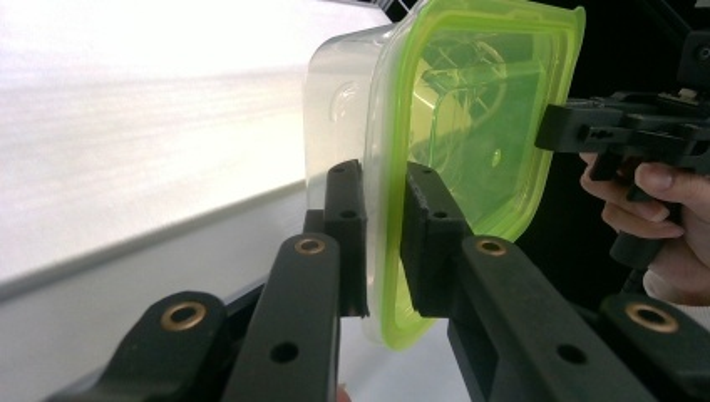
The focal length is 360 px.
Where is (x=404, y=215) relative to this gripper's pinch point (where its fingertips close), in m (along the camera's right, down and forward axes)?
(0.009, 0.008, -0.007)

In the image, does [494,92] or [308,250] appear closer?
[308,250]

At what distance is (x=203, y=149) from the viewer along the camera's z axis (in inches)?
15.13

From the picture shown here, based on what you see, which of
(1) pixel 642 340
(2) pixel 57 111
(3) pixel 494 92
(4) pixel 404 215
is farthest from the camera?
(2) pixel 57 111

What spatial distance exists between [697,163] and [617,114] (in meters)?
0.04

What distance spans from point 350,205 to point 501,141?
142 millimetres

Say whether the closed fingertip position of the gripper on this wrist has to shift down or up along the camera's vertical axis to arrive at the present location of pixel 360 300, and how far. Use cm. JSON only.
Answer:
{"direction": "down", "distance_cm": 2.9}

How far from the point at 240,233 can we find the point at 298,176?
11.1 centimetres

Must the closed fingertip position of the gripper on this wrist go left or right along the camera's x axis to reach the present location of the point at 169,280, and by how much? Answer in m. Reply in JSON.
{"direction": "left", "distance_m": 0.159}

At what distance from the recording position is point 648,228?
9.39 inches

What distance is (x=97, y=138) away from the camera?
329mm

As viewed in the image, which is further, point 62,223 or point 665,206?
point 62,223

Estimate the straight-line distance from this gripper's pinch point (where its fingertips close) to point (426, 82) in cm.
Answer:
8.4

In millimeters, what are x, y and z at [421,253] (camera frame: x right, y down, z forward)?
(15, 12, 85)

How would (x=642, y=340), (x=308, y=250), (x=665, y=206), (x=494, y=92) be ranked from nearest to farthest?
(x=642, y=340) → (x=308, y=250) → (x=494, y=92) → (x=665, y=206)

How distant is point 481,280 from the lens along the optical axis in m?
0.07

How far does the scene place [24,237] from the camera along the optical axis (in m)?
0.26

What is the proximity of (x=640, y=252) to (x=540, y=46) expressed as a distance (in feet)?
0.56

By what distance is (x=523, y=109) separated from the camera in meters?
0.20

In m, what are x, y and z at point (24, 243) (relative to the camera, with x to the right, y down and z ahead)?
(-0.239, 0.031, 0.261)

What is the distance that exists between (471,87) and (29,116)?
35.8cm

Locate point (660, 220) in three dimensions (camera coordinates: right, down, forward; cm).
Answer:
(19.6, 1.2, 23.1)

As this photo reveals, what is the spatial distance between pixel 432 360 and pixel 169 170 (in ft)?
1.16

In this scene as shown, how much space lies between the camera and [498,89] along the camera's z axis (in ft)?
0.60

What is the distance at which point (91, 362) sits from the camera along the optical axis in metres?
0.25

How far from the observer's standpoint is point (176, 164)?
359mm

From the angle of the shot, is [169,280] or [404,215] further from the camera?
[169,280]
